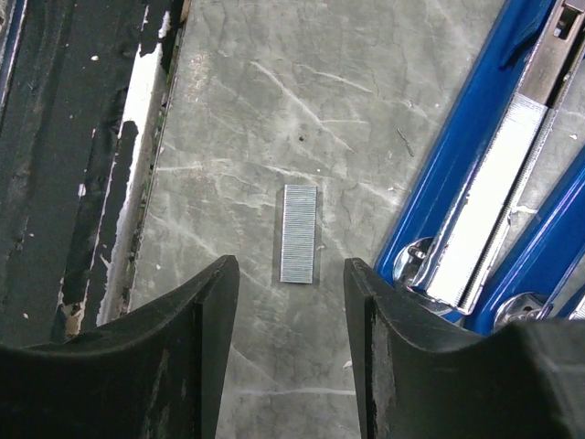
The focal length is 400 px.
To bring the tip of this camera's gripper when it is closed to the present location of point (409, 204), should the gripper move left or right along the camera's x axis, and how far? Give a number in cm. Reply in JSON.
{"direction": "right", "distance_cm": 4.5}

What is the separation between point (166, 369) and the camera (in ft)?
0.254

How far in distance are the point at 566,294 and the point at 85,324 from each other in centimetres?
18.0

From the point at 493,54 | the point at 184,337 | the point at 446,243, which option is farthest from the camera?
the point at 493,54

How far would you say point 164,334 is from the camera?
79 millimetres

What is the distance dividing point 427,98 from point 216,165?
8.8cm

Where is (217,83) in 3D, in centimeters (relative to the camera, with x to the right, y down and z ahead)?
(-3.0, -5.5, 16.0)

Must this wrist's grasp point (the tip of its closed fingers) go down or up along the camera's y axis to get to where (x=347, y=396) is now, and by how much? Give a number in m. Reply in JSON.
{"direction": "down", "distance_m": 0.049}

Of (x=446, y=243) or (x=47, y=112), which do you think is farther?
(x=47, y=112)

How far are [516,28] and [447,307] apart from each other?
10.8 cm

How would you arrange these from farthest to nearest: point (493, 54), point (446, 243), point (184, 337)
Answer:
point (493, 54), point (446, 243), point (184, 337)

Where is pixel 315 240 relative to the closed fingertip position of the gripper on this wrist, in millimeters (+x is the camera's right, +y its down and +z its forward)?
(10, -10, 5)

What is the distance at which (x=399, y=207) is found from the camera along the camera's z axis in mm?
153

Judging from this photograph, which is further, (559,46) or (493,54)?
(493,54)

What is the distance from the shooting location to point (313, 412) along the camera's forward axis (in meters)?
0.151

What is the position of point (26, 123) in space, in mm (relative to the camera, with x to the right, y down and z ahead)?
(-107, -38, 162)

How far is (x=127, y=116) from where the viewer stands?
0.527ft

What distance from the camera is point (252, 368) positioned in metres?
0.153

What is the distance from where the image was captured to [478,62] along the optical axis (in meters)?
0.150

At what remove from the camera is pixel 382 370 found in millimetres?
78

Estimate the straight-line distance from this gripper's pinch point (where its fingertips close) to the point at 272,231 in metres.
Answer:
0.016

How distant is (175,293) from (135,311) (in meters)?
0.013

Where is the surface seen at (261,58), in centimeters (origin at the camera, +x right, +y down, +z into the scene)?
(-1.2, -6.5, 16.0)

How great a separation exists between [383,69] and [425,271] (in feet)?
0.270

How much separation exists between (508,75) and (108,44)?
0.157 meters

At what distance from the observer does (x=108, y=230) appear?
0.520ft
